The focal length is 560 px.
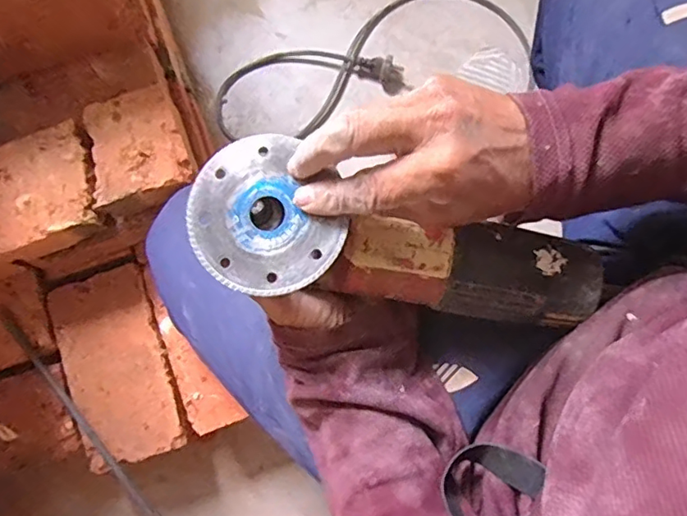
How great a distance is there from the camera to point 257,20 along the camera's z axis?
28.87 inches

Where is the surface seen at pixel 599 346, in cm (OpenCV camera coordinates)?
(15.1, 5.2, 33.5)

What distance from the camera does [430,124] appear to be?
26.4 centimetres

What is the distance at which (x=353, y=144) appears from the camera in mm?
270

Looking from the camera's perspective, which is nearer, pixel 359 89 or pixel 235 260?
pixel 235 260

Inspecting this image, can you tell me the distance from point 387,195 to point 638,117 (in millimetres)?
137

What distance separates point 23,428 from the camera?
562 mm

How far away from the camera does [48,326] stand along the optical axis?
57.7 centimetres

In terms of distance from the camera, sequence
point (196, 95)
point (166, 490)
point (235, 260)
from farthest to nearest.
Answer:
point (196, 95)
point (166, 490)
point (235, 260)

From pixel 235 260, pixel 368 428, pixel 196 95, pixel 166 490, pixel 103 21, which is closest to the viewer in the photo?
pixel 235 260

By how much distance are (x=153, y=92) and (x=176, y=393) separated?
0.300 meters

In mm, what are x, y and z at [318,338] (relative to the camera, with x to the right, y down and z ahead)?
(-16, 50, 350)

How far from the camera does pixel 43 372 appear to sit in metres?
0.569

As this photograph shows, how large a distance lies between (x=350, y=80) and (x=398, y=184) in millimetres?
493

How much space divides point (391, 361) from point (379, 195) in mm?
132

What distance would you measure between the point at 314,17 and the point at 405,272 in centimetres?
51.5

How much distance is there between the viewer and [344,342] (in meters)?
0.353

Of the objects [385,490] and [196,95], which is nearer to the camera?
[385,490]

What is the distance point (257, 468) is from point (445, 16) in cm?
61.3

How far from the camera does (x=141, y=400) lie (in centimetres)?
57.4

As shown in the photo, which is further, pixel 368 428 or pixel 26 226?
pixel 26 226

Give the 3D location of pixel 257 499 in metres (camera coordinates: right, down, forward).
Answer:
(-0.100, 0.279, 0.648)

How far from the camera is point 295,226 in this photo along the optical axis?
309 mm
